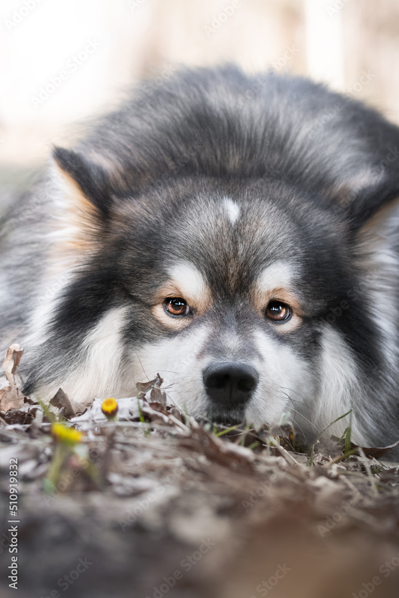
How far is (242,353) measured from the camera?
8.30 ft

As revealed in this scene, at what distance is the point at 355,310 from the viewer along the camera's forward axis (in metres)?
2.96

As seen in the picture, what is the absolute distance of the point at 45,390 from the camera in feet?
9.91

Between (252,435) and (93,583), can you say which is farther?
(252,435)

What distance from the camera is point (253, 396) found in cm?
252

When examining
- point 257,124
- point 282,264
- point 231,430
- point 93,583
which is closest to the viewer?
point 93,583

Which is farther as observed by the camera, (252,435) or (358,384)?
(358,384)

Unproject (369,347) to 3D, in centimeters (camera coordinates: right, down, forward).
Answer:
(95, 27, 301)

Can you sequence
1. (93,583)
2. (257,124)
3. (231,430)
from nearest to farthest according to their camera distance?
(93,583) < (231,430) < (257,124)

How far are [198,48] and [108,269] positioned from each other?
10.6 metres

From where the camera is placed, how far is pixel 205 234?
2.77 metres

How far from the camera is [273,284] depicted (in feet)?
9.03

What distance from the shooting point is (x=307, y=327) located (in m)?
2.88

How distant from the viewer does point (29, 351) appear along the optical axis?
306cm

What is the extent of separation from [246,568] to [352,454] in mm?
1509

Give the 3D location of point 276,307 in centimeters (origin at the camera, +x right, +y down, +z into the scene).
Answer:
(41, 5, 285)

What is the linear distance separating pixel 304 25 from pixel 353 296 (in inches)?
345

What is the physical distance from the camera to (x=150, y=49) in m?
11.8

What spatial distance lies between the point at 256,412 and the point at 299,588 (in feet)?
4.28

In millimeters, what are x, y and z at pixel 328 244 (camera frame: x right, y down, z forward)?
(697, -294, 2916)

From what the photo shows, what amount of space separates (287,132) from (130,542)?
271 cm

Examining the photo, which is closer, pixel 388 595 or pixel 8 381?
pixel 388 595

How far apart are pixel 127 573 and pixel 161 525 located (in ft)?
0.52
